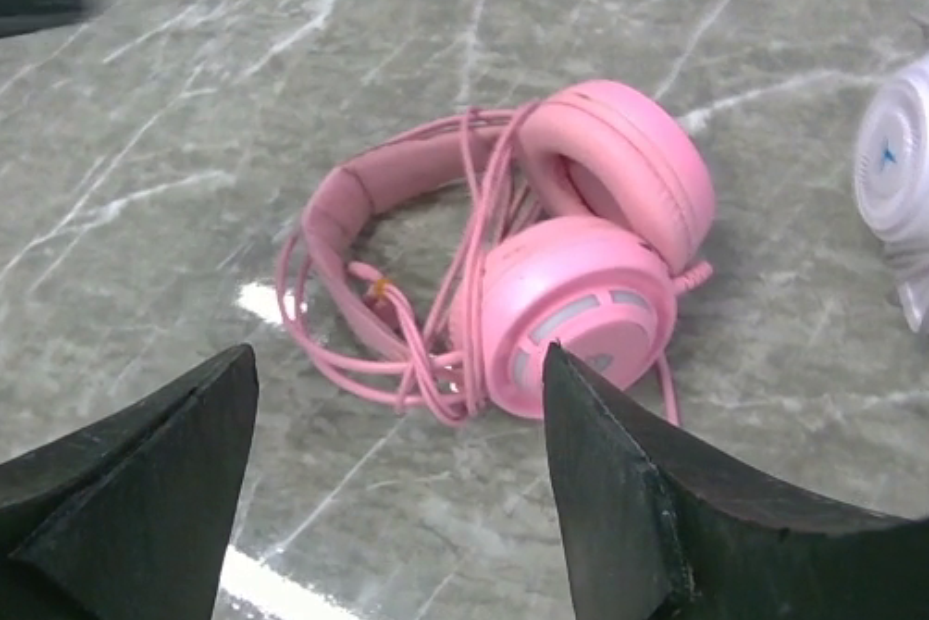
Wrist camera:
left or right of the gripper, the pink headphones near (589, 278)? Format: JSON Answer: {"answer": "right"}
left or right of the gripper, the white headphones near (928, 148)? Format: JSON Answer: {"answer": "right"}
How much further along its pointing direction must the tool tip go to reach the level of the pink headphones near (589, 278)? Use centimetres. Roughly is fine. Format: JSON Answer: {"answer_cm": 11}
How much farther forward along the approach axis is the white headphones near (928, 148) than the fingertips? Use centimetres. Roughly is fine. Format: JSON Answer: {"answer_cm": 15}
